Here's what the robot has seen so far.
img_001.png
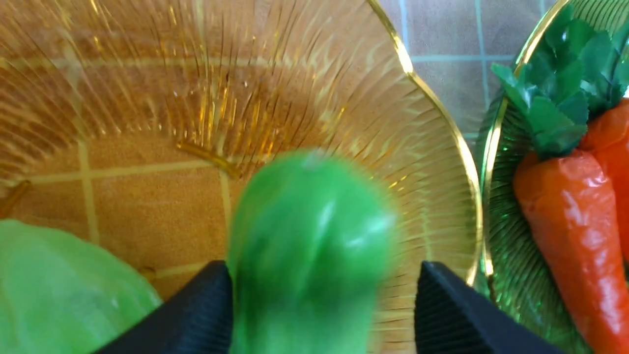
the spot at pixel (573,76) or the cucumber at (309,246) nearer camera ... cucumber at (309,246)
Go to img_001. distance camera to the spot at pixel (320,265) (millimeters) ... 120
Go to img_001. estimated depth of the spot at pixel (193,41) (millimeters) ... 157
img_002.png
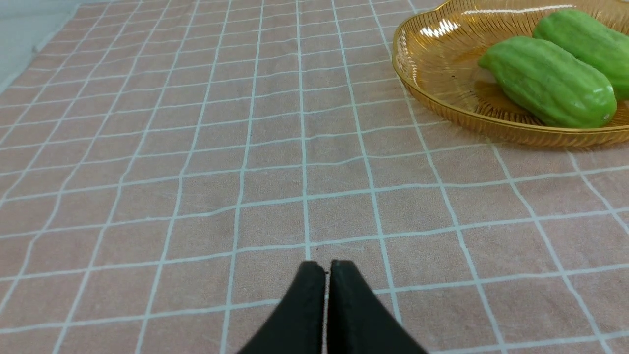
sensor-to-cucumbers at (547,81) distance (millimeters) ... 326
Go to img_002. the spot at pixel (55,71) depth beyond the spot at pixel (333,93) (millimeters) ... 85
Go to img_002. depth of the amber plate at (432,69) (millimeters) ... 420
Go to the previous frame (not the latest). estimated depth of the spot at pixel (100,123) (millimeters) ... 158
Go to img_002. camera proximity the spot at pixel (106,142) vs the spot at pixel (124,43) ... spot at pixel (106,142)
